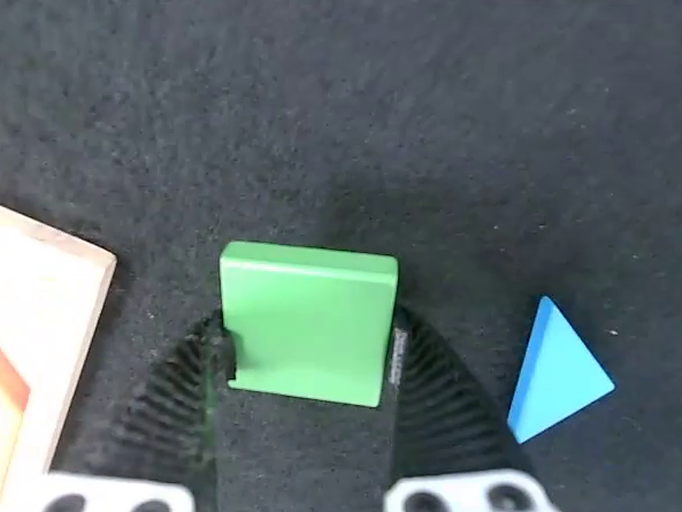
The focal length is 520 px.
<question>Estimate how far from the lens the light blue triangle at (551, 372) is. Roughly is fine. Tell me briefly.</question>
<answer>The depth is 15 centimetres.</answer>
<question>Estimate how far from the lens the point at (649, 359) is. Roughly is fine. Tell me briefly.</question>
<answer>The depth is 16 centimetres.</answer>
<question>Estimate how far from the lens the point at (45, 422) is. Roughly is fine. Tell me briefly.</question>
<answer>The depth is 17 centimetres.</answer>
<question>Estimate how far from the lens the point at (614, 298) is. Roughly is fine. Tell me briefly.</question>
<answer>The depth is 15 centimetres.</answer>
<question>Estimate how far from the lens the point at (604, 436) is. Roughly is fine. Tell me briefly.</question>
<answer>The depth is 17 centimetres.</answer>
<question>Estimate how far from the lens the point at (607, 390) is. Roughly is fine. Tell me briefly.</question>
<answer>The depth is 15 centimetres.</answer>
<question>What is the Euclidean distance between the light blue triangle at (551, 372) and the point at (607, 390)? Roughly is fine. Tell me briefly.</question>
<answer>Straight line: 2 centimetres.</answer>
